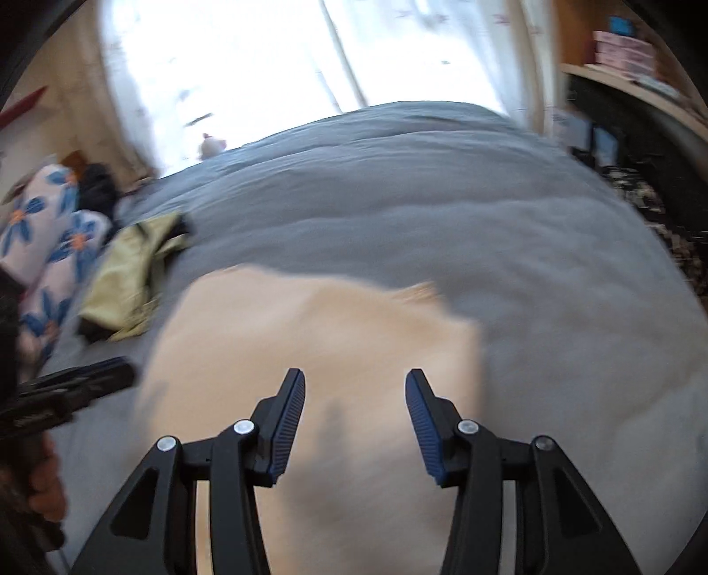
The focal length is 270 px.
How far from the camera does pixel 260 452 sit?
0.222 ft

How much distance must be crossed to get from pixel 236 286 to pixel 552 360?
12.37 inches

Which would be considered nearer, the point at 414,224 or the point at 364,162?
the point at 414,224

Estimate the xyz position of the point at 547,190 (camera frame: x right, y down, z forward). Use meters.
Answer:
(0.328, -0.194, 0.345)

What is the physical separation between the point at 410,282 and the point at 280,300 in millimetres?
135

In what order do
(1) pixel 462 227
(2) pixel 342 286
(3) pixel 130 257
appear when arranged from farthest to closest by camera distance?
(3) pixel 130 257 → (1) pixel 462 227 → (2) pixel 342 286

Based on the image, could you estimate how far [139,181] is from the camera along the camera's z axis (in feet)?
3.044

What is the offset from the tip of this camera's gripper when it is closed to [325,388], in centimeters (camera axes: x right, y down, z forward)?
(-2.1, 1.9, 4.4)

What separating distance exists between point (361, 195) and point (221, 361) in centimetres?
33.6

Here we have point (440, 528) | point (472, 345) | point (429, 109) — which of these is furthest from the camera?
point (429, 109)

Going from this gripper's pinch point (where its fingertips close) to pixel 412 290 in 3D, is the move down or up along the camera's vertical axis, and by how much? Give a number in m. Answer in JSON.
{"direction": "up", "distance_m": 0.050}

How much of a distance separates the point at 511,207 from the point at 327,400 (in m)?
0.367

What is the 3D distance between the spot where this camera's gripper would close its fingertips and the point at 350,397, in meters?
0.045

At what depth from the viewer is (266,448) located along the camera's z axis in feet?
0.226

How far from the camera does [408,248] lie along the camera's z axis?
0.315m

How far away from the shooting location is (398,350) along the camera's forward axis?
0.189m

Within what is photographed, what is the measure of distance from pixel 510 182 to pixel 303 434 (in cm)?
46.8

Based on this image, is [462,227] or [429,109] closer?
[462,227]

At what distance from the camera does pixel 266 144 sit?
0.777 meters

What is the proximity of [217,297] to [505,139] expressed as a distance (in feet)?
2.177

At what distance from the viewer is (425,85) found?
767 millimetres

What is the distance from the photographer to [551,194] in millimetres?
338

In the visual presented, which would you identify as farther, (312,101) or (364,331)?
(312,101)

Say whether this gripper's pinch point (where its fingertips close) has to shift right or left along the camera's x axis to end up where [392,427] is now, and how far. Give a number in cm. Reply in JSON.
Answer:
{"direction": "right", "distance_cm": 2.1}

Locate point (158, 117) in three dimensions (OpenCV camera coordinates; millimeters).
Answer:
(-919, -872, 777)

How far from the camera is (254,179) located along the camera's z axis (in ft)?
1.764

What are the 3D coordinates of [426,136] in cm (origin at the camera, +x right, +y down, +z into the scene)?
(16.7, -39.4, 53.2)
